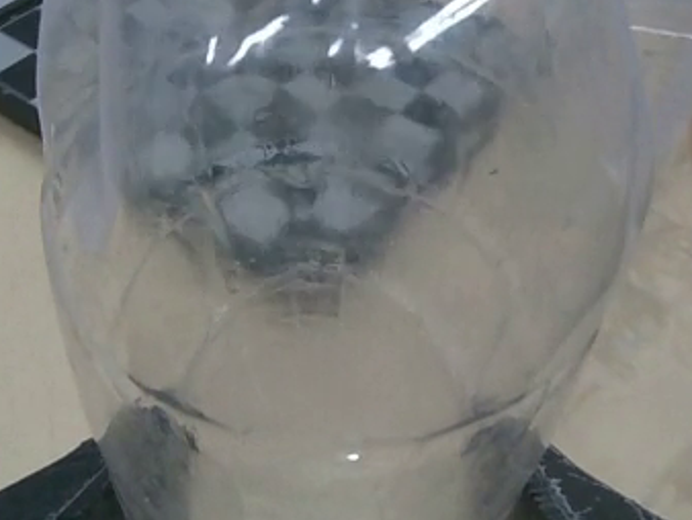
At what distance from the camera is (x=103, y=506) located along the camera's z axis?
0.321 ft

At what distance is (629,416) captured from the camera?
0.420 m

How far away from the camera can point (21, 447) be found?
37.7 centimetres

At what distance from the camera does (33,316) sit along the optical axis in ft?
1.389

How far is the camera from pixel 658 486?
0.395 m

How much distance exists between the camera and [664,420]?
420 millimetres

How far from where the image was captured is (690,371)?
0.443 meters

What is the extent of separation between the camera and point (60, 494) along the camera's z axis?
96mm

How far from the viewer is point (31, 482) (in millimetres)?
101
